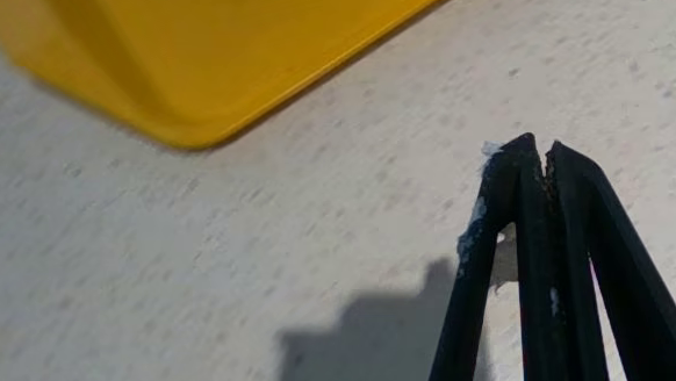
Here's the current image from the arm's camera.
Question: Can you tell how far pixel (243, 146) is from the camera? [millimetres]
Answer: Looks like 326 millimetres.

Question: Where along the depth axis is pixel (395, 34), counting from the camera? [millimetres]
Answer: Roughly 329 millimetres.

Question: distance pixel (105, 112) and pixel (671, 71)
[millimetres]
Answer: 231 millimetres

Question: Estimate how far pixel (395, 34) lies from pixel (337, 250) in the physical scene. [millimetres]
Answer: roughly 98 millimetres

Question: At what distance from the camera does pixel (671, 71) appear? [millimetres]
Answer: 300 millimetres from the camera.

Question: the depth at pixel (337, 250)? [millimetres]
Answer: Estimated at 303 millimetres.

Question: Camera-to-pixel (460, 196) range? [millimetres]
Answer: About 299 millimetres.

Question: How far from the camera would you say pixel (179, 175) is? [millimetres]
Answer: It's roughly 327 millimetres from the lens.

